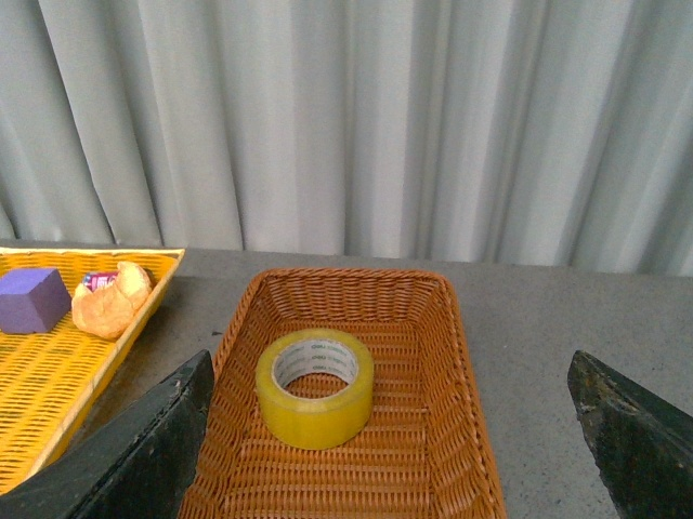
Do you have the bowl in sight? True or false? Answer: False
